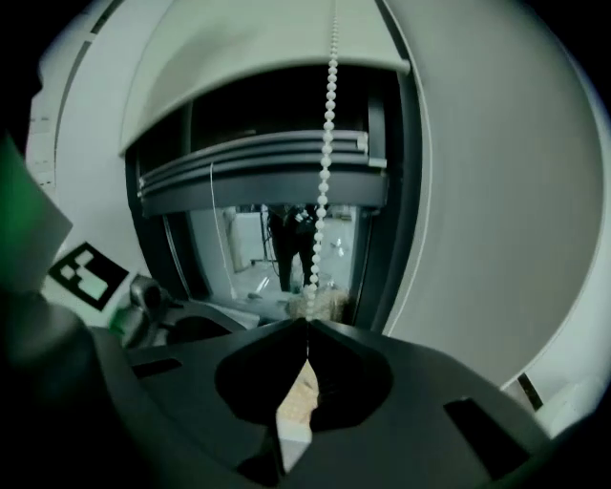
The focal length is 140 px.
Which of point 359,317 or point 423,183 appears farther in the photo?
point 359,317

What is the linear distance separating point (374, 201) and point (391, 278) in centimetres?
15.2

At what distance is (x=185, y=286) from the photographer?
1.619ft

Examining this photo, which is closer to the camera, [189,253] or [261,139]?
[261,139]

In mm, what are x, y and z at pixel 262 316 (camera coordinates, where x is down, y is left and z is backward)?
(274, 170, -499)

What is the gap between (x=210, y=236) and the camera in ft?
1.704

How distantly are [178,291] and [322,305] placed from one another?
0.629m

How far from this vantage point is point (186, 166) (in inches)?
9.78

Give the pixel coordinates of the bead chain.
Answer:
(326,123)

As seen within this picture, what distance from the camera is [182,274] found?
0.484 m

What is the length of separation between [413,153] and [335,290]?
0.647 m

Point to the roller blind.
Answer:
(258, 39)

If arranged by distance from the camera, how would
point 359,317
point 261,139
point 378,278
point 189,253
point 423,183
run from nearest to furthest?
point 423,183
point 261,139
point 378,278
point 359,317
point 189,253

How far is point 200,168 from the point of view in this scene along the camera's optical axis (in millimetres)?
247

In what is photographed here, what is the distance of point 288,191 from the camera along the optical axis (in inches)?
10.36

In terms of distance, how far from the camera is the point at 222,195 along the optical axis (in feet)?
0.902

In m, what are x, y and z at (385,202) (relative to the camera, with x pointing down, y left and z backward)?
(-0.080, -0.151, -0.253)

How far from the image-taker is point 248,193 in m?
0.269

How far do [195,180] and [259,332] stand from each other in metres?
0.361
